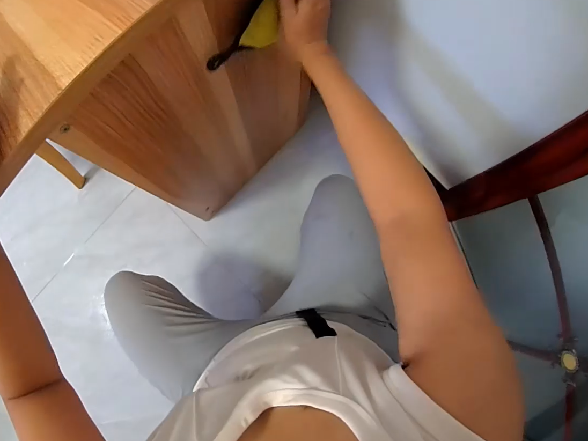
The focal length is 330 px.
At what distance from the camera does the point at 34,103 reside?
19.9cm

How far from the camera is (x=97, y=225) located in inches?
36.63

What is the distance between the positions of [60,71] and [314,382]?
0.363m

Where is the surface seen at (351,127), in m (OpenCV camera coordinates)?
(0.072, -0.108, 0.381)

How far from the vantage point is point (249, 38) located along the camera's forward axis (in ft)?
1.157

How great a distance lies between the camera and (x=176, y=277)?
912mm

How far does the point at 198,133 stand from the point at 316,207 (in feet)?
0.940

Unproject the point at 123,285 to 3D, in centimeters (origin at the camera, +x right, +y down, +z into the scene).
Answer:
(-33.8, 14.1, 59.8)

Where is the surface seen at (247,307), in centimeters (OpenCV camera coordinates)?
(-12.3, 24.4, 89.3)

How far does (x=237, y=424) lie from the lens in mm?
263

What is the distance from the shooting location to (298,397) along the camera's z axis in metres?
0.284

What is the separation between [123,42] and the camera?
0.720ft

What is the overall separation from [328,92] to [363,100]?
0.046 m

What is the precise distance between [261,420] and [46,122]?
1.117 ft

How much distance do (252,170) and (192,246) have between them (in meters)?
0.280

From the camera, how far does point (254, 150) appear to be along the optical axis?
30.83 inches

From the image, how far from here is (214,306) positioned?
2.910 feet
